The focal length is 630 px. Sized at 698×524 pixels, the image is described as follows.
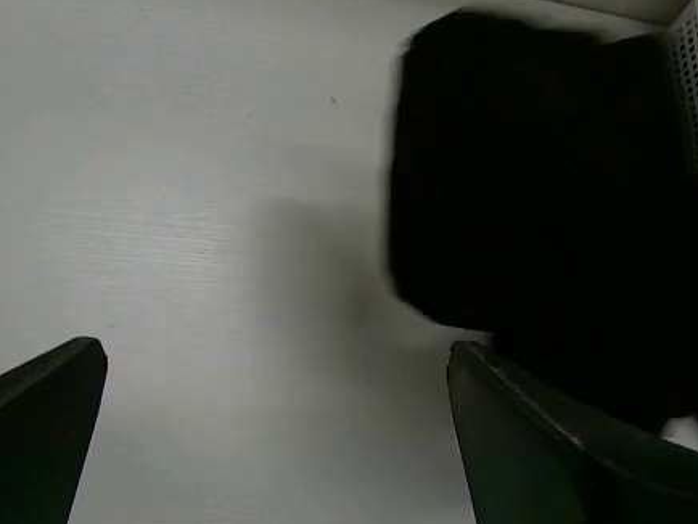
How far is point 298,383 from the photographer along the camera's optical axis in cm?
55.6

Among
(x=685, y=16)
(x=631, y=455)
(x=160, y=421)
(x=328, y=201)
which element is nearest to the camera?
(x=631, y=455)

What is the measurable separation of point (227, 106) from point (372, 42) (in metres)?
0.176

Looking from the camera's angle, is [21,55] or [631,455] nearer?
[631,455]

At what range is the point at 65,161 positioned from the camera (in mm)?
526

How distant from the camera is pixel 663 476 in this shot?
0.070 metres

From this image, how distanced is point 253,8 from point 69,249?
0.299 meters

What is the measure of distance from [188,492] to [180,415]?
0.206 feet

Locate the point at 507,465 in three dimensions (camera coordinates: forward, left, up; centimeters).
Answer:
(10.8, -2.7, -3.4)

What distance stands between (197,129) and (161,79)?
0.057 metres

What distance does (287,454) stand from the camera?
53.8 cm

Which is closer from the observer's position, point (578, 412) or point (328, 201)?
point (578, 412)

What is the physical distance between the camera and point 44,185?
20.29 inches

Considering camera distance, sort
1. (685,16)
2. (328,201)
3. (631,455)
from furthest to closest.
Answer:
(685,16), (328,201), (631,455)

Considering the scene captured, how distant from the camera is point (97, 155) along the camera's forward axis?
0.537 m

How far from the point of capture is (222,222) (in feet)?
1.850

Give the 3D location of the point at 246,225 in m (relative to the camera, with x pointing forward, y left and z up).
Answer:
(0.571, 0.093, 0.033)

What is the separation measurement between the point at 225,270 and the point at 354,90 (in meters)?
0.232

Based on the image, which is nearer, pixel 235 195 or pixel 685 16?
pixel 235 195

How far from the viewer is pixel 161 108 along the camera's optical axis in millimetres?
568

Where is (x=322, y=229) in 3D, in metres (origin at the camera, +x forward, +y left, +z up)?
(0.597, 0.026, 0.031)

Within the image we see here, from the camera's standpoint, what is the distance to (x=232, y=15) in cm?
61.5

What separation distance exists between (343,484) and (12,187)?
381mm
